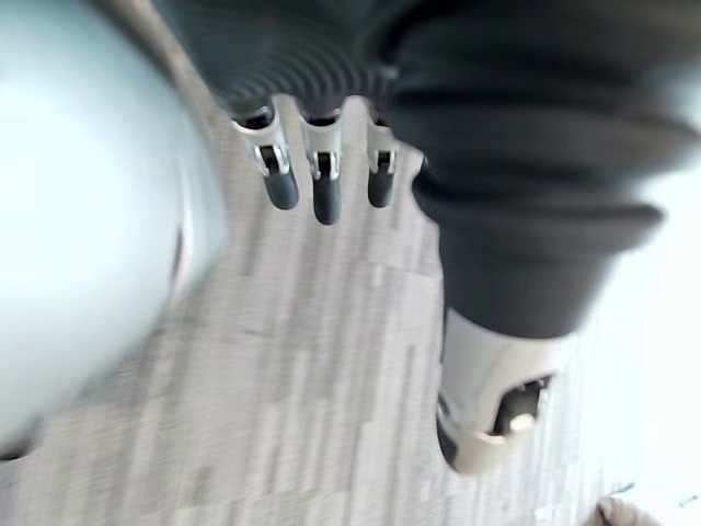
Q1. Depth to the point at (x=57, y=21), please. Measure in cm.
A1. approximately 15 cm

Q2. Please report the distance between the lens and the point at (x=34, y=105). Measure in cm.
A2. approximately 15 cm

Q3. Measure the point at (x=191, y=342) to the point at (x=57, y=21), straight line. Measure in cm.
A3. approximately 48 cm

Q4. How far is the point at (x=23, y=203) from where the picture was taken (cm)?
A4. approximately 15 cm

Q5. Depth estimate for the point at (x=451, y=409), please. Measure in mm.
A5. approximately 79 mm

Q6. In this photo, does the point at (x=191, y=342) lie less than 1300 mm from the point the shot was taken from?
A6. yes

